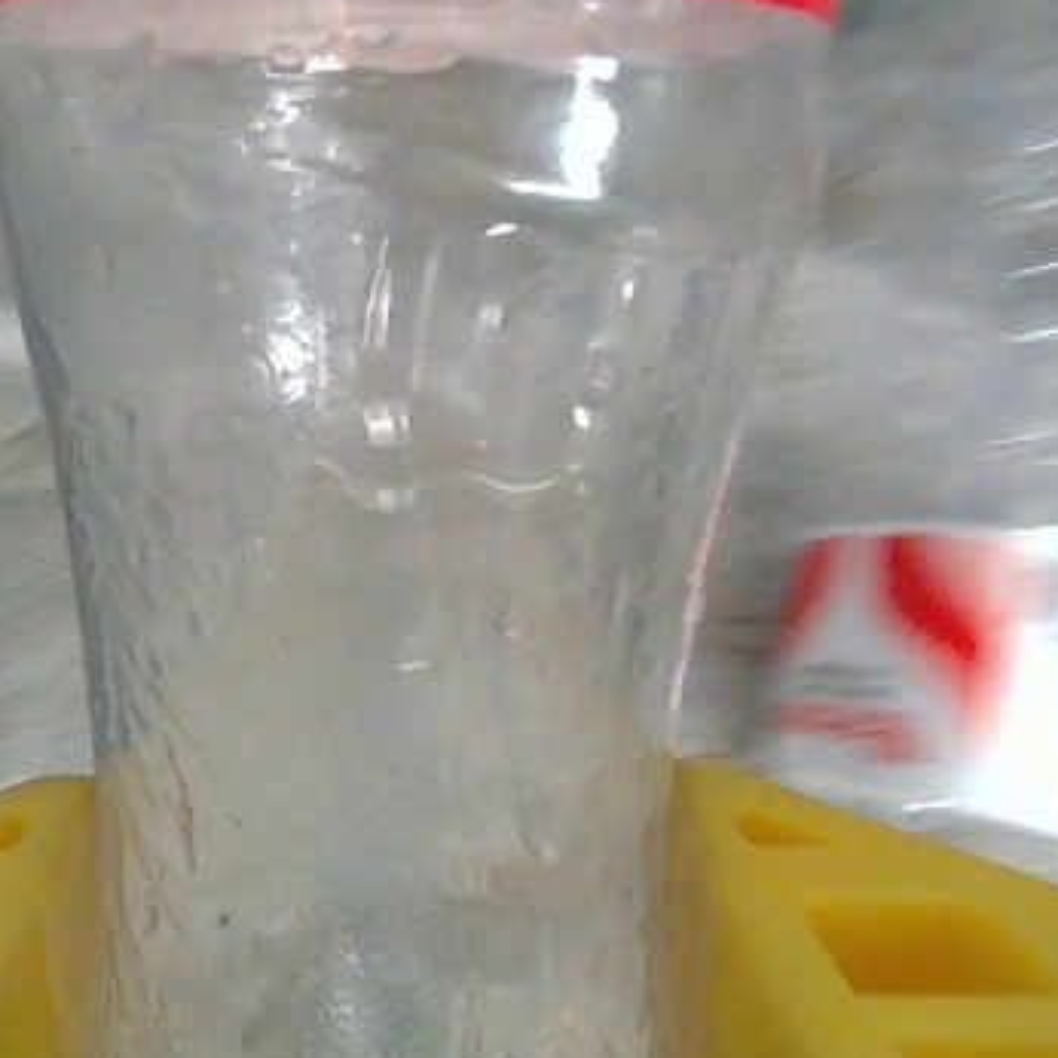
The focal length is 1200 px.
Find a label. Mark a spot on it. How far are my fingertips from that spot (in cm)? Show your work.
Where the fingertips would meet: pixel (371, 844), depth ≈ 9.3 cm
Label: pixel (946, 680), depth ≈ 20.4 cm
Forward = object depth - fingertip depth = 20.4 - 9.3 = 11.1 cm
Right of the fingertips ≈ 10.0 cm
Down from the fingertips ≈ 1.4 cm
Straight-line distance = √(forward² + right² + down²) = √(11.1² + 10.0² + 1.4²) = 15.0 cm
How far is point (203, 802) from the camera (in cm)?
6.7
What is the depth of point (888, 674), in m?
0.211
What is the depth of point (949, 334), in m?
0.288
